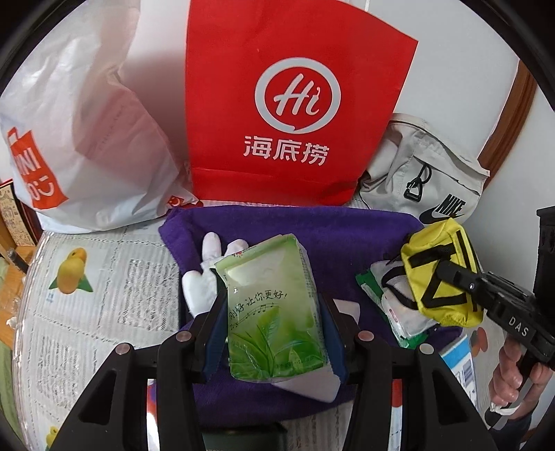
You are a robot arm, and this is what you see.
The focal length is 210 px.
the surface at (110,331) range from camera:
15.4 cm
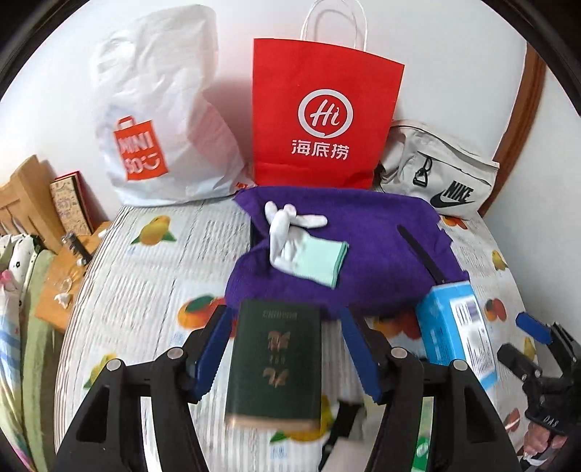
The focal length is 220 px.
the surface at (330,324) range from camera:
25.8 cm
